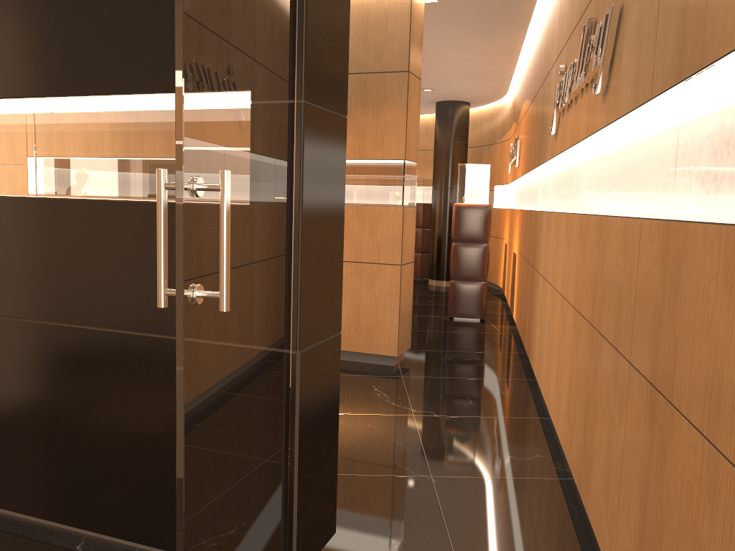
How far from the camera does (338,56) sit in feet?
7.94

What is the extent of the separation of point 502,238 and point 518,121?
2.65 m

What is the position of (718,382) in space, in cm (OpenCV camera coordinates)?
(81, 25, 147)

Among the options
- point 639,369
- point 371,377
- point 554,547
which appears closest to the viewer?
point 639,369

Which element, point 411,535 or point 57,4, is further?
point 411,535

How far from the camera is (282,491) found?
2.25m

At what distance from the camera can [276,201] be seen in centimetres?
202

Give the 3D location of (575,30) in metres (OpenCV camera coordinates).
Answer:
(1.29, -1.53, 3.96)

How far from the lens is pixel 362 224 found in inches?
225

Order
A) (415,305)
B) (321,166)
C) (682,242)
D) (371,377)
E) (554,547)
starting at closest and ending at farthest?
1. (682,242)
2. (321,166)
3. (554,547)
4. (371,377)
5. (415,305)

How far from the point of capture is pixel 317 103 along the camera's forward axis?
2273mm

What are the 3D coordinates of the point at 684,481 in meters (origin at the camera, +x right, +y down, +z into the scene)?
(0.83, 0.54, 1.66)

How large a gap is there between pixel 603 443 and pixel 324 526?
3.92 ft

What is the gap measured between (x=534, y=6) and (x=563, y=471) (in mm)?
4250

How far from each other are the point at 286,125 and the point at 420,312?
22.3 feet

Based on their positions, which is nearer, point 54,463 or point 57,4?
point 57,4

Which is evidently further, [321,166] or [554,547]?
[554,547]

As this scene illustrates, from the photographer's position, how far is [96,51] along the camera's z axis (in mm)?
2441

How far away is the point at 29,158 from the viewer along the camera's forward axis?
2.61 metres

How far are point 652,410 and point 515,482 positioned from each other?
1.61m

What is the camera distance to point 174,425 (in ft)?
8.15

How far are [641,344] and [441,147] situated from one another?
9.60 metres

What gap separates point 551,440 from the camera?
160 inches
